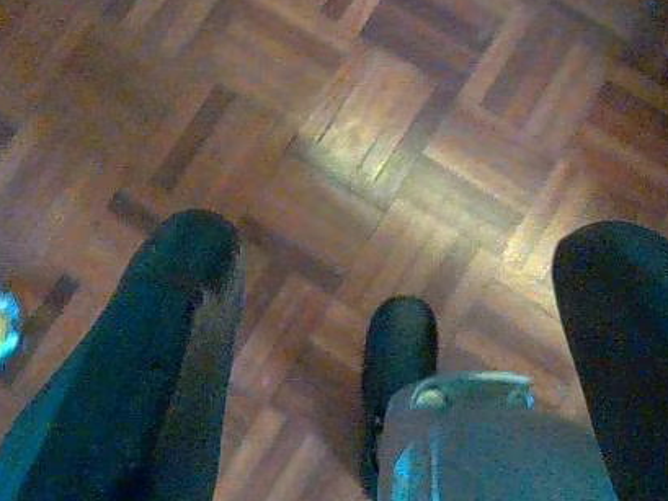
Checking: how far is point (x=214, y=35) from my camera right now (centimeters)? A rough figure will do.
69cm.
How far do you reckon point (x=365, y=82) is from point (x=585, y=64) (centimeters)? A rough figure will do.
23cm.
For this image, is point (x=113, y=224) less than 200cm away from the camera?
Yes.
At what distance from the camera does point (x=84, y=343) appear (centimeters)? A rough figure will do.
7cm.
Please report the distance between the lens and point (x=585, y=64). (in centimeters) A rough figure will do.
68cm.
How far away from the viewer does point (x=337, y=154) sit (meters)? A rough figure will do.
0.67m.
